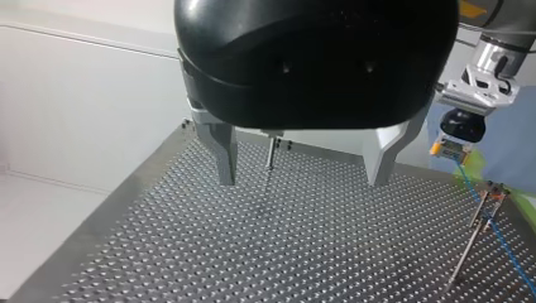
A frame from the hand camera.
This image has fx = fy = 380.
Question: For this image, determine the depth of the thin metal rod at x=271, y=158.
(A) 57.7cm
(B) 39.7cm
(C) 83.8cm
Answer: C

